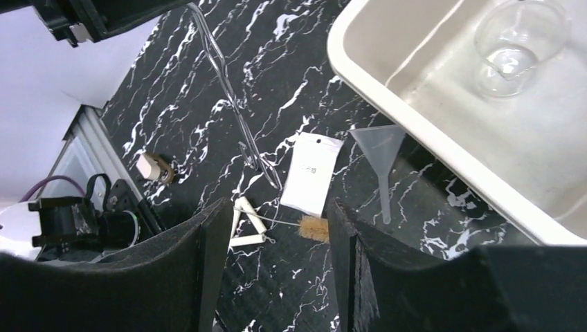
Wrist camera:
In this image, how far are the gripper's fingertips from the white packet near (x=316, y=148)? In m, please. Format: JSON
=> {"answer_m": 0.219}
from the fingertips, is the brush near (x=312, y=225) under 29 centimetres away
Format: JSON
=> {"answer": true}
